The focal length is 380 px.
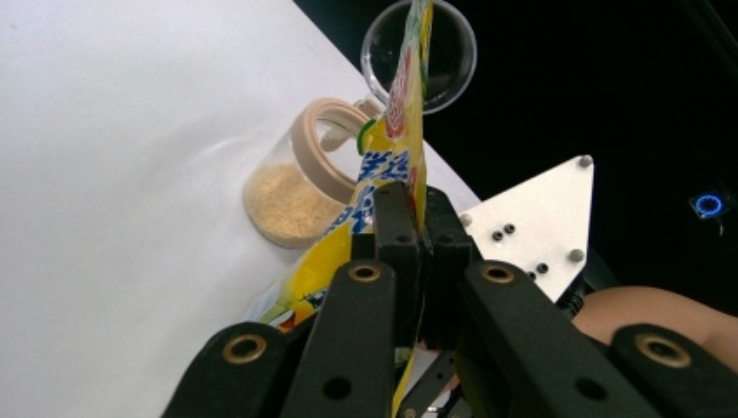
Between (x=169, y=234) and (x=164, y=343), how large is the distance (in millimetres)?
70

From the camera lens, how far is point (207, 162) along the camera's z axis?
0.293 m

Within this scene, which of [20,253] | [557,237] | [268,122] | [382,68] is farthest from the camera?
[268,122]

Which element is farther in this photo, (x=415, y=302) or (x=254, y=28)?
(x=254, y=28)

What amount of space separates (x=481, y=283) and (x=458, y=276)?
0.011 meters

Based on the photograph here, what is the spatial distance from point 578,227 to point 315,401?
15.9cm

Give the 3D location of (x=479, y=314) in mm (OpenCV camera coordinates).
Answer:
(20, 19, 68)

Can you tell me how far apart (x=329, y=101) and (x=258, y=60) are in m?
0.164

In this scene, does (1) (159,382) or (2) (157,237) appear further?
(2) (157,237)

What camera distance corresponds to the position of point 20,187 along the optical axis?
0.688 feet

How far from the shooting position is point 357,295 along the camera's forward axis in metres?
0.068

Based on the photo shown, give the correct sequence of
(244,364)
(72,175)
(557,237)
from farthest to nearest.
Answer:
(72,175), (557,237), (244,364)

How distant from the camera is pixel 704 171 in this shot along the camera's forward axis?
94.2 centimetres

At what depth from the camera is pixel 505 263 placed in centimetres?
7.9

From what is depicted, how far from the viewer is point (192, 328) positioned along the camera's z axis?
233 millimetres

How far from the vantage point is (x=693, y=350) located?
57mm

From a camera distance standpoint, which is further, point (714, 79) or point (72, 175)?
point (714, 79)

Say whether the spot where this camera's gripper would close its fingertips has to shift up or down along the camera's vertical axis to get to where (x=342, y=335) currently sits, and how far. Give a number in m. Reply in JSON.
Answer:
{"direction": "down", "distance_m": 0.018}

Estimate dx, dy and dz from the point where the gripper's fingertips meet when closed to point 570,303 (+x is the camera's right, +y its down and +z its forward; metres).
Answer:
(0.079, 0.040, 0.055)

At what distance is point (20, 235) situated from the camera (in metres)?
0.200

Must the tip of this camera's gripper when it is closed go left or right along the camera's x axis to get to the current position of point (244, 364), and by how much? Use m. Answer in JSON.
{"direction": "left", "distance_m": 0.028}

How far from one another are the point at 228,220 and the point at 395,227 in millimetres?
222

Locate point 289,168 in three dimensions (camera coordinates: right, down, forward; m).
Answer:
(-0.053, -0.027, 0.251)

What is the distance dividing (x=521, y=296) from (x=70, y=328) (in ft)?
0.752

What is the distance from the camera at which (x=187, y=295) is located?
0.240 metres

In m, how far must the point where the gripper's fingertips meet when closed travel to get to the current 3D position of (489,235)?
0.067

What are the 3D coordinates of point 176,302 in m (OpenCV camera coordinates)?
(-0.120, 0.058, 0.234)
